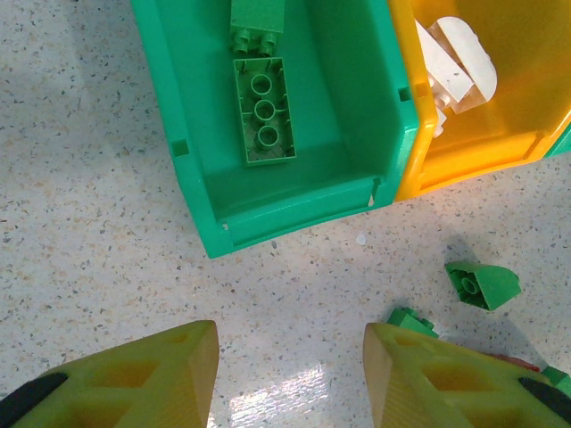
deeper object, point (283,168) vs point (134,363) - point (283,168)
point (493,236) to point (158,268) dist - 25.3 centimeters
range to point (341,302) - 24.7 centimeters
point (158,268) camera distance - 22.3 centimeters
